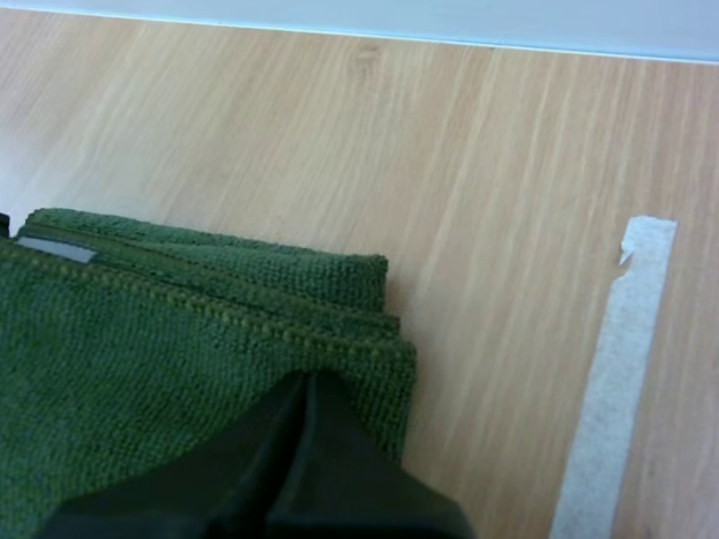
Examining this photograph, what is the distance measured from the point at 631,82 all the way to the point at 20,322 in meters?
0.192

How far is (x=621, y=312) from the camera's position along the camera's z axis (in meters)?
0.109

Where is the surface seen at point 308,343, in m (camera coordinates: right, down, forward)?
(-0.012, 0.018, 0.108)

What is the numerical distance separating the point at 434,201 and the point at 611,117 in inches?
2.19

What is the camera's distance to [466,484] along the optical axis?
0.107 metres

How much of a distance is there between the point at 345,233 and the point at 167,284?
0.054 m

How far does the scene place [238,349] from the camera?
113 mm

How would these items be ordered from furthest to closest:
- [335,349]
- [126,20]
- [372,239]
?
1. [126,20]
2. [372,239]
3. [335,349]

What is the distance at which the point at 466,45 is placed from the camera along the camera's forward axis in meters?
0.151

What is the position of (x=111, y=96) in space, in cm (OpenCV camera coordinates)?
(-11.1, -7.8, 20.0)

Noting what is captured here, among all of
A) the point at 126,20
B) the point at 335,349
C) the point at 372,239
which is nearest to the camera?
the point at 335,349

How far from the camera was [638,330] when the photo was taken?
10.7cm

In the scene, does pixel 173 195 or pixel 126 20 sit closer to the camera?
pixel 173 195

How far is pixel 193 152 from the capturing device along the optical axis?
0.566 feet

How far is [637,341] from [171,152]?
170mm

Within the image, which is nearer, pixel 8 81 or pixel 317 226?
pixel 317 226

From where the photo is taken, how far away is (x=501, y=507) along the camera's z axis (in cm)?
10.3

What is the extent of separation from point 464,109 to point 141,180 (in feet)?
0.410

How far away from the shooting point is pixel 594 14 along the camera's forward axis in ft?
0.459

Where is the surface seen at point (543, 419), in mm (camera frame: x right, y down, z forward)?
(44, 36, 107)

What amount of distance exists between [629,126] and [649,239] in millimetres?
35

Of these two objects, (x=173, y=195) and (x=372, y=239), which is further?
(x=173, y=195)

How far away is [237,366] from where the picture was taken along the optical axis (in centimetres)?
11.3
